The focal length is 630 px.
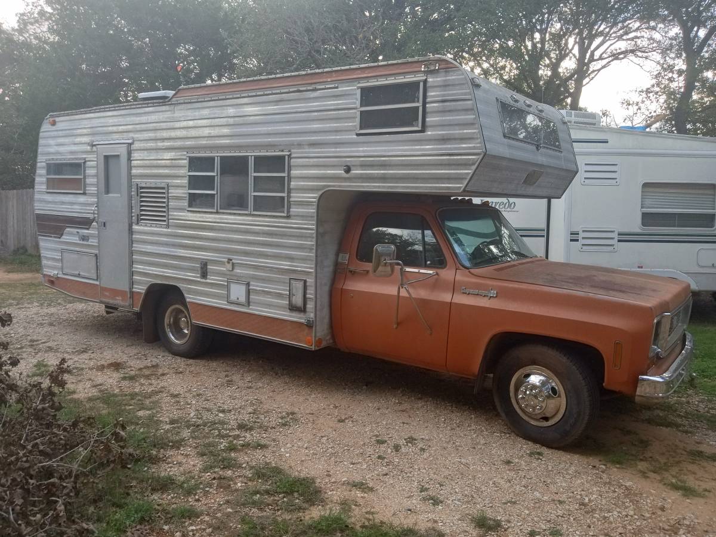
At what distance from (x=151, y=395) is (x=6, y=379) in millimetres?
2009

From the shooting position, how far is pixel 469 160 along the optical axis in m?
4.84

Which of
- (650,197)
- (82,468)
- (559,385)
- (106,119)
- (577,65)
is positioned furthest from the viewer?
(577,65)

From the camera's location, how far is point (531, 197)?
617 centimetres

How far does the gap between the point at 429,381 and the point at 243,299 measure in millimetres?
2103

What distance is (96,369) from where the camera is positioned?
6887 millimetres

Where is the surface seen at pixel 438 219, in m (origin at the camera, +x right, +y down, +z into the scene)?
(0.71, -0.43, 5.54)

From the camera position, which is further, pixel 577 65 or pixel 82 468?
pixel 577 65

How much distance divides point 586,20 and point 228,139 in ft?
46.6

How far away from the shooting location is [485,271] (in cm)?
528

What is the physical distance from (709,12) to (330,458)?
17618 millimetres

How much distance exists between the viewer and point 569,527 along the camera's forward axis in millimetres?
3777

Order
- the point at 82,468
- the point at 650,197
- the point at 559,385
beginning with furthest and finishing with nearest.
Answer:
the point at 650,197 > the point at 559,385 > the point at 82,468

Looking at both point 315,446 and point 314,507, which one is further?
point 315,446

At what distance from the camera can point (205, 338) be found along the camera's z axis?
7.18 m

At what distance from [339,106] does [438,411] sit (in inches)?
114

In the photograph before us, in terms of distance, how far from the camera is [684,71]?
18281 millimetres

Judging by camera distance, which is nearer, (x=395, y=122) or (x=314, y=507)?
(x=314, y=507)

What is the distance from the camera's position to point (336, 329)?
5.97 meters

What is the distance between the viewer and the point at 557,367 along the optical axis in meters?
4.76

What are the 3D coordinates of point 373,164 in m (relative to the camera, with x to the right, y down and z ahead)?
(0.14, -0.89, 5.38)

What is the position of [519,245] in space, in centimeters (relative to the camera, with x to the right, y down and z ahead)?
(160, -23, 621)

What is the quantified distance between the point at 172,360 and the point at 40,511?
153 inches
